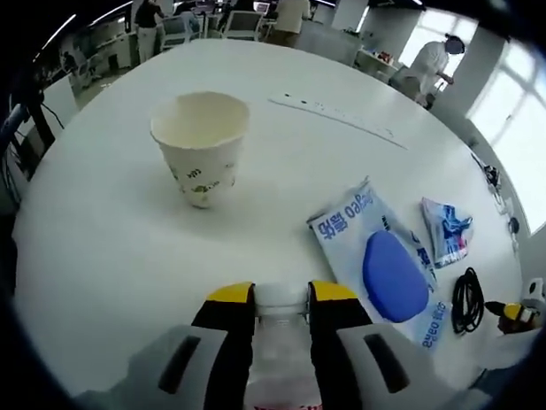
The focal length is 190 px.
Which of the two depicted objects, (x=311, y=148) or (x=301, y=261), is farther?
(x=311, y=148)

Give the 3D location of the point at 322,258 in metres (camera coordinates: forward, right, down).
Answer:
(0.161, 0.045, 0.048)

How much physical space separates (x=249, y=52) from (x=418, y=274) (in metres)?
0.705

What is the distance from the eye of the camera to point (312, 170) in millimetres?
215

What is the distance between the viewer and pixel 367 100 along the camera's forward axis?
0.406 metres

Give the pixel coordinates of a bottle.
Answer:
(280,362)

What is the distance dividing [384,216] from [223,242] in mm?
171

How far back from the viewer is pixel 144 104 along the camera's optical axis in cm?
23.7

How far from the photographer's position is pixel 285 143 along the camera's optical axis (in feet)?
0.757

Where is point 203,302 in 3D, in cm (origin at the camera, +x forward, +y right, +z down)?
(12.5, -5.5, 7.6)

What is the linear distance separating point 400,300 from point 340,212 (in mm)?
113

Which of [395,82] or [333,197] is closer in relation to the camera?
[333,197]

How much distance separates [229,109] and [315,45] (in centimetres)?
145.7

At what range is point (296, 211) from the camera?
182mm

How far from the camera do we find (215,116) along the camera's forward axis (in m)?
0.133

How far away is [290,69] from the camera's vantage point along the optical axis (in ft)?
1.344

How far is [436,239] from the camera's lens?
178mm

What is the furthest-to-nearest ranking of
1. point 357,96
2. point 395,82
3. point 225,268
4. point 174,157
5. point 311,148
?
point 395,82
point 357,96
point 311,148
point 225,268
point 174,157
